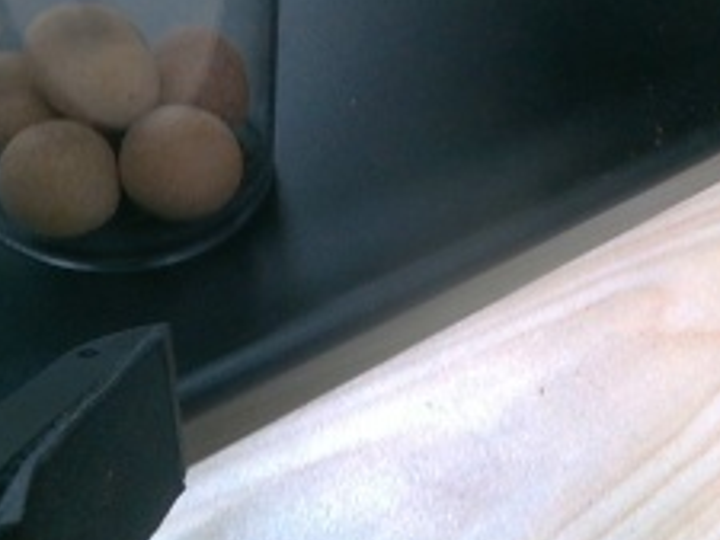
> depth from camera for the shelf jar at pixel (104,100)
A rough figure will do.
Approximately 12 centimeters.
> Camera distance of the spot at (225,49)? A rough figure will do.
I'd estimate 12 centimeters.
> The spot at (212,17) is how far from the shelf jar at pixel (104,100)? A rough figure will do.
I get 2 centimeters.
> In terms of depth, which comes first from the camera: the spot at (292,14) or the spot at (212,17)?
Looks like the spot at (212,17).
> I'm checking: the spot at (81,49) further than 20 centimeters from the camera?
No
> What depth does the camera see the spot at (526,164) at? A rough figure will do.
About 18 centimeters.
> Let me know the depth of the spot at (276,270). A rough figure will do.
The camera is 15 centimeters from the spot at (276,270).
